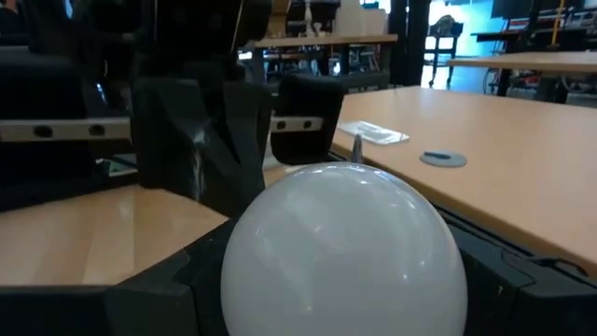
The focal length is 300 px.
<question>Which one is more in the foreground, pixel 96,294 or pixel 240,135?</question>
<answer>pixel 96,294</answer>
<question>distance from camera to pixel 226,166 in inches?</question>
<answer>5.0 inches</answer>
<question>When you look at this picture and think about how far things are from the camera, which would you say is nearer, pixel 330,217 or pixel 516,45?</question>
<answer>pixel 330,217</answer>
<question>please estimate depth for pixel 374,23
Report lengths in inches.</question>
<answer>91.6 inches</answer>
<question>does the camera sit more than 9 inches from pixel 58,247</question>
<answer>yep</answer>
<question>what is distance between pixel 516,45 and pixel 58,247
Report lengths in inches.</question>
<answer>103.2 inches</answer>
